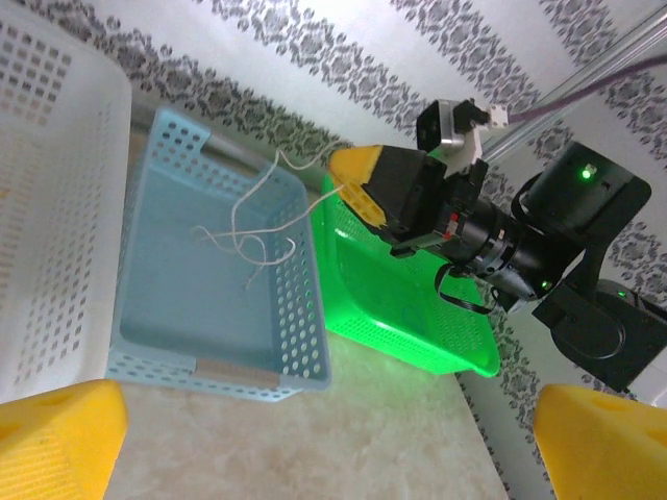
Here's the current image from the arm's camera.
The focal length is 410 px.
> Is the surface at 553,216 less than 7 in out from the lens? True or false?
False.
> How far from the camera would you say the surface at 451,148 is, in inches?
About 13.1 in.
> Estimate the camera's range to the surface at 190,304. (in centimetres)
About 43.3 cm.
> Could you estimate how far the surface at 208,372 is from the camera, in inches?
About 12.4 in.
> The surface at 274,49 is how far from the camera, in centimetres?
About 52.6 cm.
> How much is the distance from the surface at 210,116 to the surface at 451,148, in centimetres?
About 38.1 cm.
